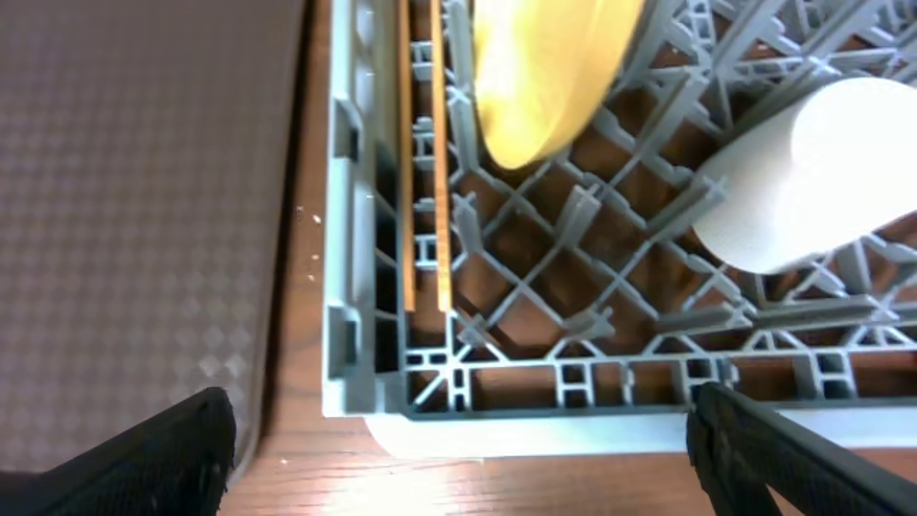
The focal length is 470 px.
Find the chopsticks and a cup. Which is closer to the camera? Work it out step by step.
Chopsticks: at (442, 195), depth ≈ 28.0 cm
Cup: at (803, 181), depth ≈ 18.0 cm
Comparison: 18.0 < 28.0
Closer to the camera: cup
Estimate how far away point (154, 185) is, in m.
0.321
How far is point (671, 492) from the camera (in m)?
0.251
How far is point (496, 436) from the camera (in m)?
0.246
